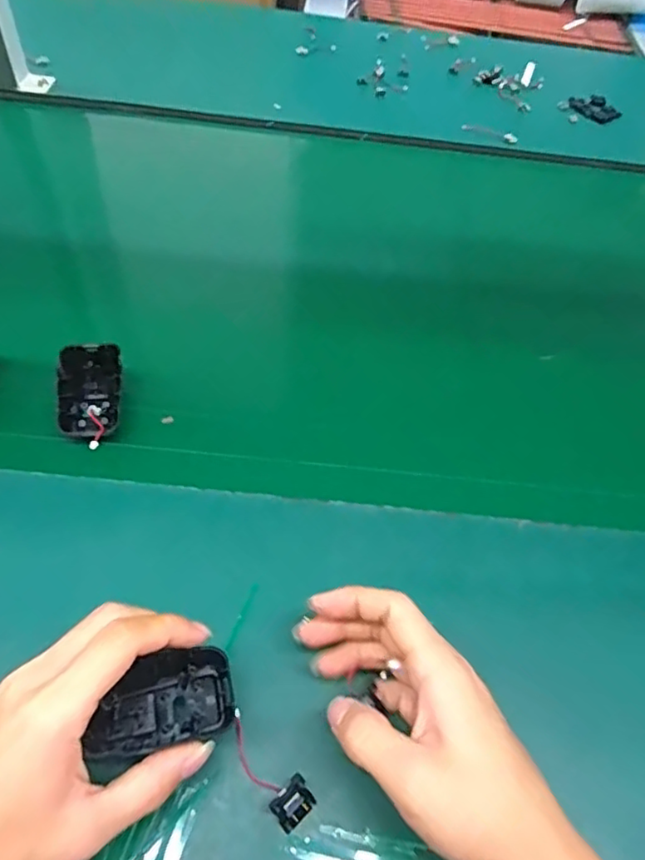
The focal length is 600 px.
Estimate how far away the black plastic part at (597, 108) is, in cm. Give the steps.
Opposite edges: (569, 97), (619, 118)
Real span ≈ 7.5 cm
Span in pixels = √((619 − 569)² + (118 − 97)²) = 54 px
Depth = focal length × real span ÷ span in pixels = 600 × 7.5 ÷ 54 = 83.3 cm
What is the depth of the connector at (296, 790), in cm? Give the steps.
Opposite edges: (235, 710), (305, 817)
Real span ≈ 6.8 cm
Span in pixels = √((305 − 235)² + (817 − 710)²) = 128 px
Depth = focal length × real span ÷ span in pixels = 600 × 6.8 ÷ 128 = 31.9 cm
